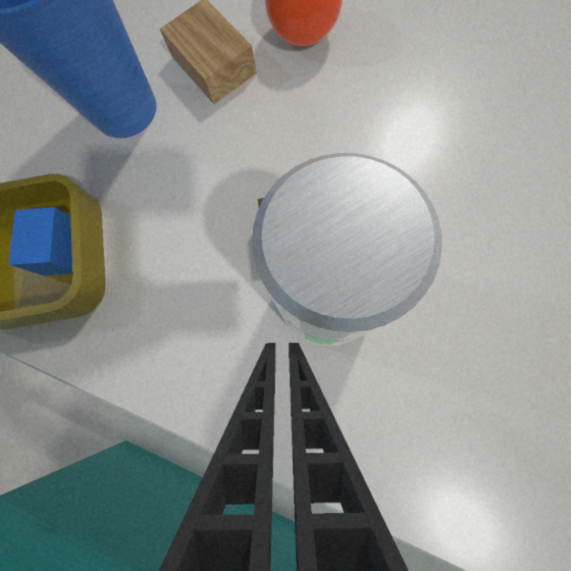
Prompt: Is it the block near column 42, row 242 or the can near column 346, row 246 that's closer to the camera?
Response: The can.

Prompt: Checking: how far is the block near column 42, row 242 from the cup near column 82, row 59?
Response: 11.1 cm.

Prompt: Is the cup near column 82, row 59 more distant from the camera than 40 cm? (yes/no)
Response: No.

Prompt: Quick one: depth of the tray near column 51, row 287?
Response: 24.9 cm.

